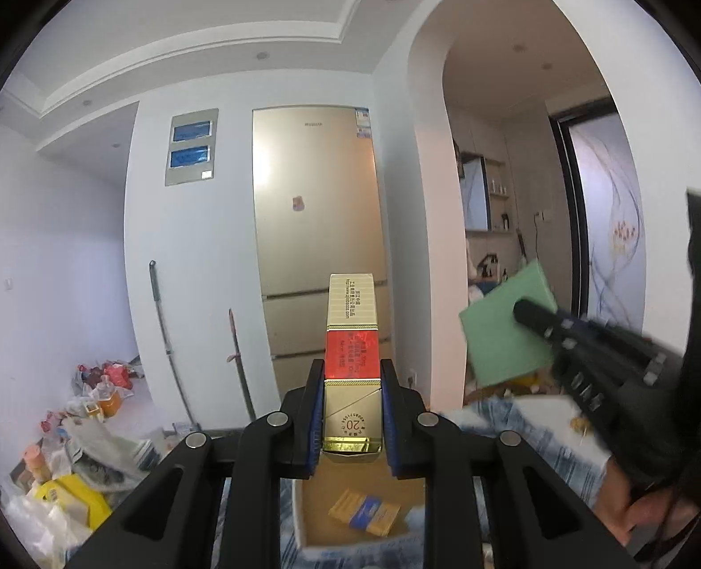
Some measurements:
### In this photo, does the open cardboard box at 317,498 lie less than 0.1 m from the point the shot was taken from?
no

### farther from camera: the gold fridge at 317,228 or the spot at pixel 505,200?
the spot at pixel 505,200

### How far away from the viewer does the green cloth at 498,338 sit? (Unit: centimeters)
18.3 cm

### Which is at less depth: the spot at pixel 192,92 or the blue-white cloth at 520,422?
the blue-white cloth at 520,422

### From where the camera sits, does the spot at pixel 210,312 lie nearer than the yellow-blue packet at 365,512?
no

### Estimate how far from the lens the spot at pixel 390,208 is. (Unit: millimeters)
1669 mm

